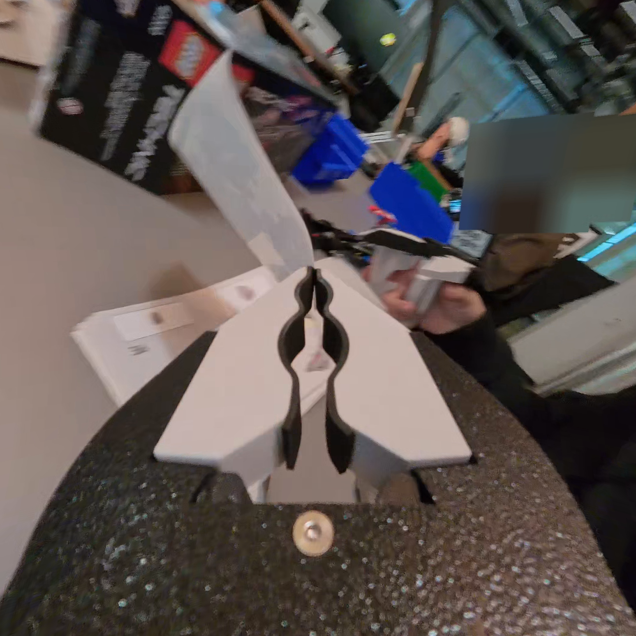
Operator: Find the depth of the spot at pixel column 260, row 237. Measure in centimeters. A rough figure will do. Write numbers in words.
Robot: Fourteen centimetres
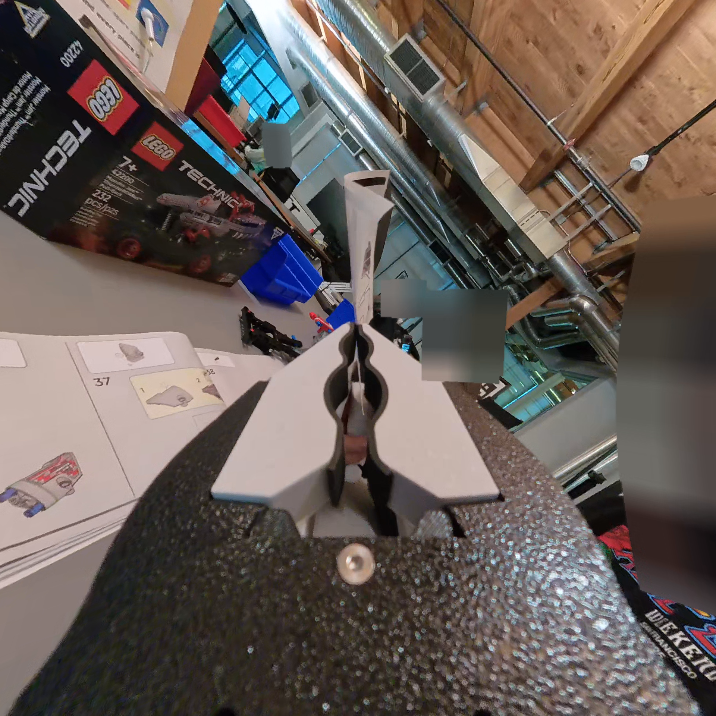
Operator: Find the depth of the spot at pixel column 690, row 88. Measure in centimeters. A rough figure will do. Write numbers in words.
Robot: Two hundred thirteen centimetres
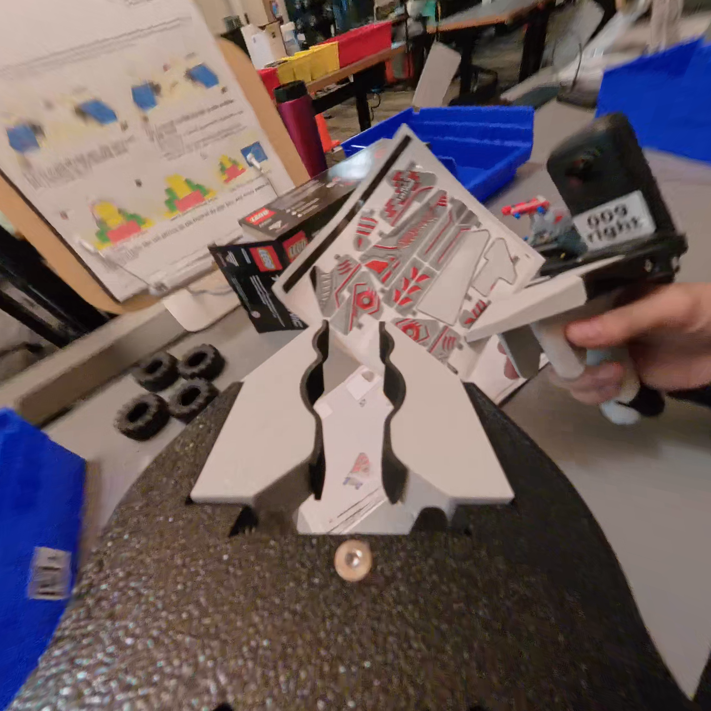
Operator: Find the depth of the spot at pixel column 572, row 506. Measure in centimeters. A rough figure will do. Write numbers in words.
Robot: Six centimetres
